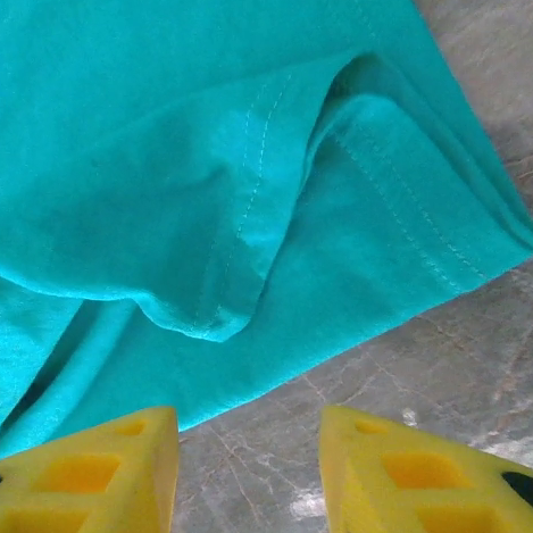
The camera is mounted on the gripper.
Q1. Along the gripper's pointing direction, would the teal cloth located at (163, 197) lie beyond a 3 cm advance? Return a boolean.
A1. True

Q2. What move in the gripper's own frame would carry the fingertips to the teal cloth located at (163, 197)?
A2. 2.4 cm left, 3.3 cm up, 5.4 cm forward

